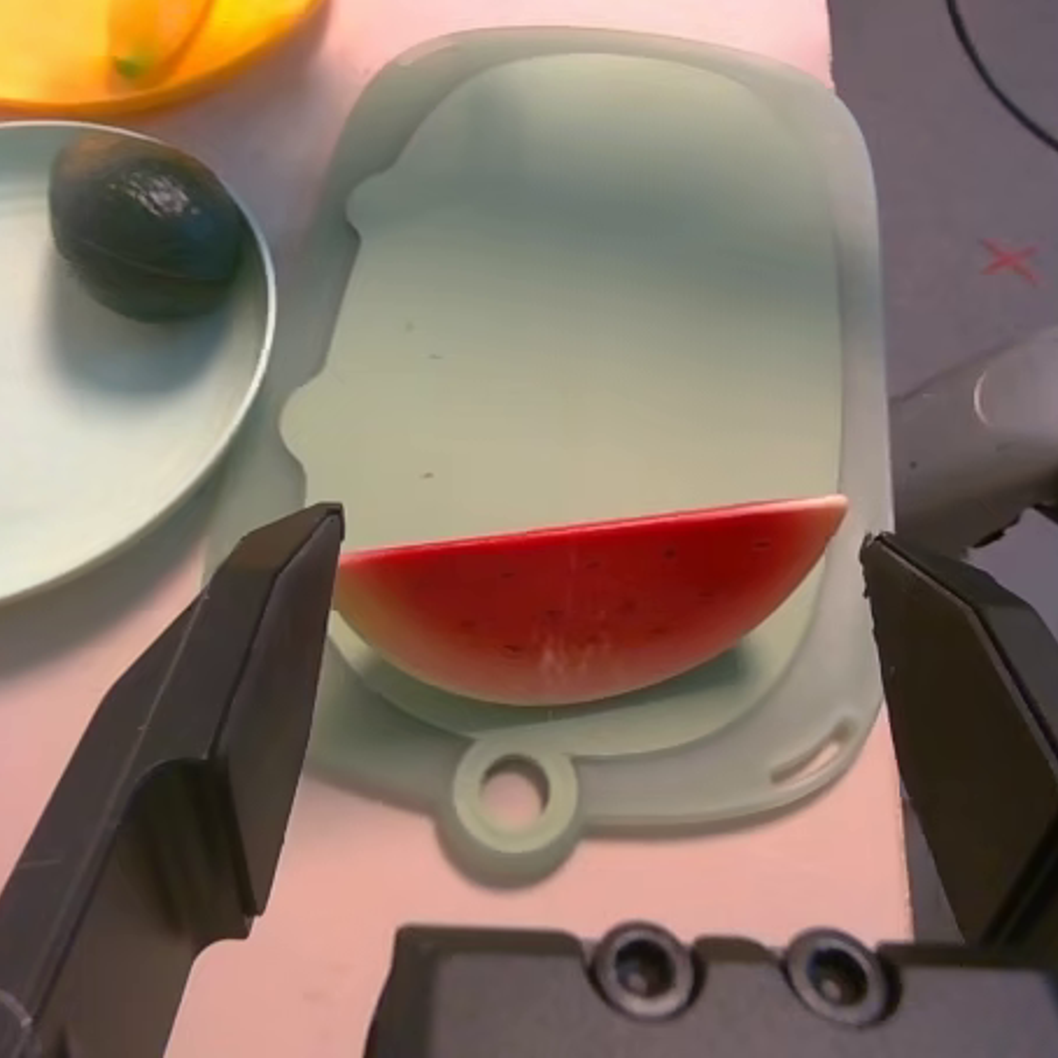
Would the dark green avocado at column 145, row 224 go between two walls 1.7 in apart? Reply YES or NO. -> NO.
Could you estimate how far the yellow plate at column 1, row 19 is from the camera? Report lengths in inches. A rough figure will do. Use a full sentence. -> Measured from the camera, the yellow plate at column 1, row 19 is 16 in away.
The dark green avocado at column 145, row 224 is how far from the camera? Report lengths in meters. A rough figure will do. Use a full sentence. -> The dark green avocado at column 145, row 224 lies at roughly 0.30 m from the camera.
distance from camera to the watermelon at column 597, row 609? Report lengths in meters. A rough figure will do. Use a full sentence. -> The watermelon at column 597, row 609 is at a depth of 0.22 m.
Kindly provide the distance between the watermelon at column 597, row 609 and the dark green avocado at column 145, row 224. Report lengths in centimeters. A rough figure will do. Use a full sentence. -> The Euclidean distance from the watermelon at column 597, row 609 to the dark green avocado at column 145, row 224 measures 20 cm.
